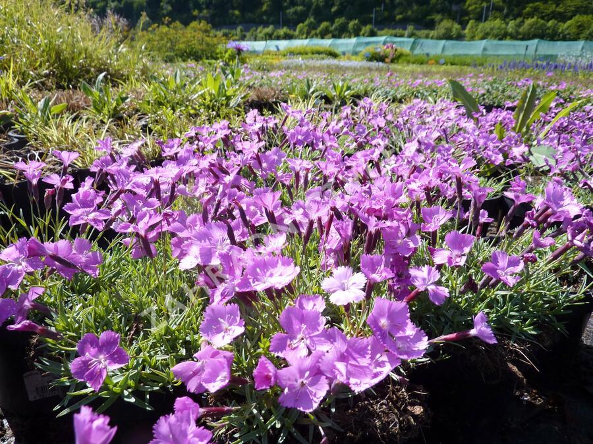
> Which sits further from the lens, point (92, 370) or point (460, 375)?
point (460, 375)
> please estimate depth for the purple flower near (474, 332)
about 0.325 m
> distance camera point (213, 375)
about 0.304 m
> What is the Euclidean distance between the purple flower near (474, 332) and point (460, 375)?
about 0.086 m
